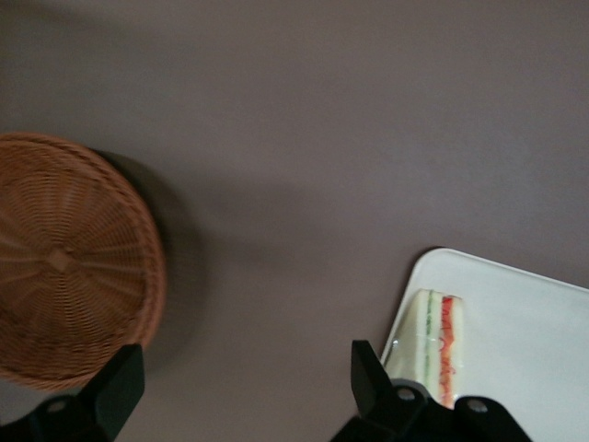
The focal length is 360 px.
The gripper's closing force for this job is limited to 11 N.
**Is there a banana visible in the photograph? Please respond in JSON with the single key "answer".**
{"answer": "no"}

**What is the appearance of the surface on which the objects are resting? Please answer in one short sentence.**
The objects rest on a plain, smooth, greyish surface.

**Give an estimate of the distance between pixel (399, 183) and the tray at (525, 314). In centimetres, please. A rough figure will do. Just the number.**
21

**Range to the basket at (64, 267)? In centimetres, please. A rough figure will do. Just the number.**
43

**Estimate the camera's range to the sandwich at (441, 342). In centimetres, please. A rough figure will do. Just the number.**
39

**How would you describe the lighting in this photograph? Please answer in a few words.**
Rather dim, with soft shadows.

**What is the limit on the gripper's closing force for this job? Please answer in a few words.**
11 N

